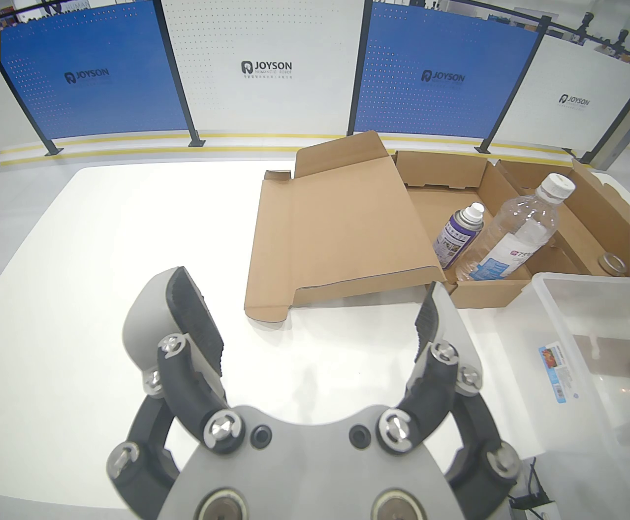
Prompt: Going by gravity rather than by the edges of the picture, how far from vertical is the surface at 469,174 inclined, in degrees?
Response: 21 degrees

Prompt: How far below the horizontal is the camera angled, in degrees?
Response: 52 degrees

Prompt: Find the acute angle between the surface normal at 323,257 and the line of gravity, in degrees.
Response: 17 degrees

